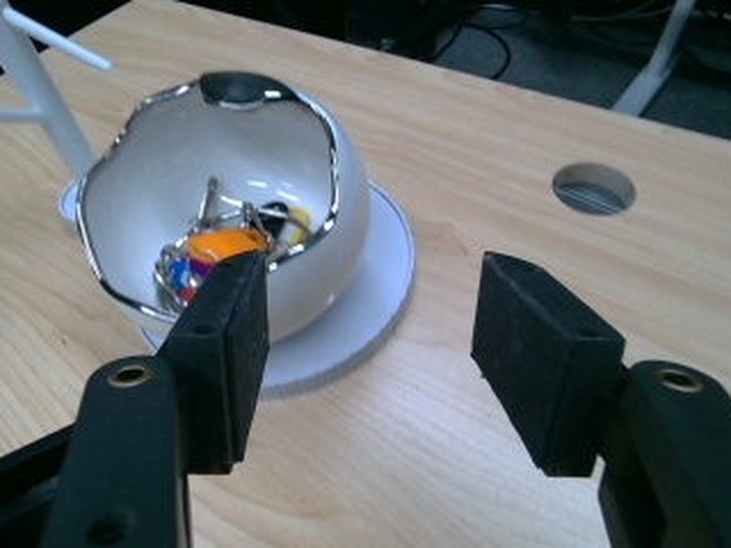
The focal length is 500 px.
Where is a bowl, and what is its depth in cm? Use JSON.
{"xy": [227, 176], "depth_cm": 29.1}
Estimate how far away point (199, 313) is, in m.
0.081
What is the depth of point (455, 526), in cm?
20.8
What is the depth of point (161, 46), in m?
0.501
